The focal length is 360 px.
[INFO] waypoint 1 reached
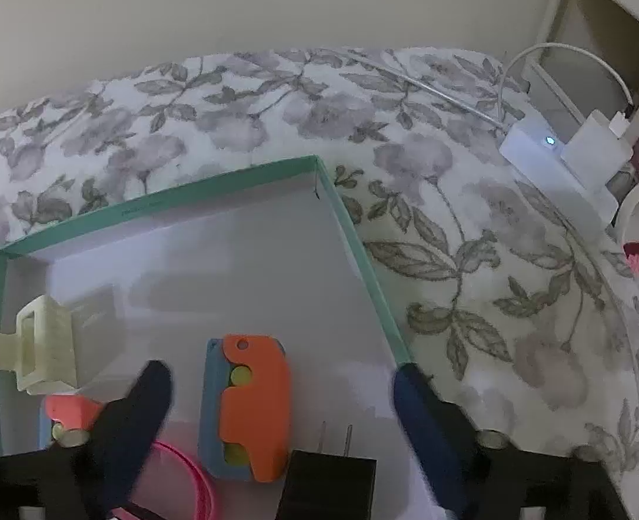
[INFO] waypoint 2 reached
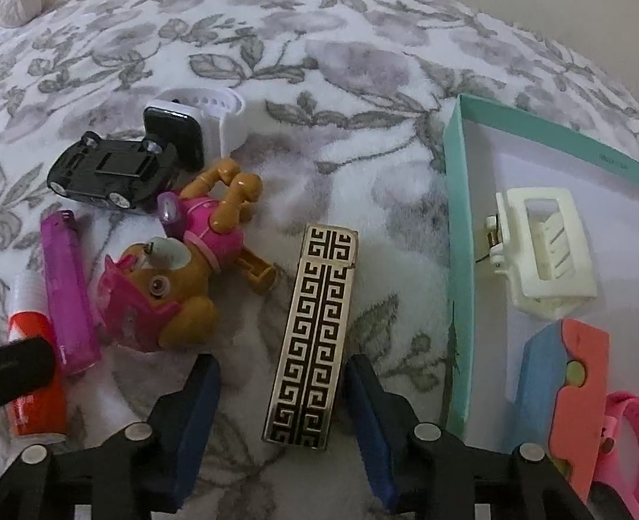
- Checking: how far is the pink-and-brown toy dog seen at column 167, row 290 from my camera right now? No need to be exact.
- approximately 107 millimetres
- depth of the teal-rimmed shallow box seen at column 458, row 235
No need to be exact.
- approximately 137 millimetres
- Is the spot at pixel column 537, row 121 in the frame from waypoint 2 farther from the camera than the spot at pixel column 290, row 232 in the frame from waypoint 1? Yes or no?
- no
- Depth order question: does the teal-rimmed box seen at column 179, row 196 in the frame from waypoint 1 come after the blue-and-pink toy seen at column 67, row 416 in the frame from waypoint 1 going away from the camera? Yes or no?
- yes
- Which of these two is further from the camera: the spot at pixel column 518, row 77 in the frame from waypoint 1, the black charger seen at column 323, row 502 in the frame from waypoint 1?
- the spot at pixel column 518, row 77 in the frame from waypoint 1
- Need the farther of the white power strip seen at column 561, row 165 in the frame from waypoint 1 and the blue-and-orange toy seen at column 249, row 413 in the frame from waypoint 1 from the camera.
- the white power strip
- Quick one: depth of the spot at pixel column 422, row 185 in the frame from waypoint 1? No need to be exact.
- approximately 255 millimetres
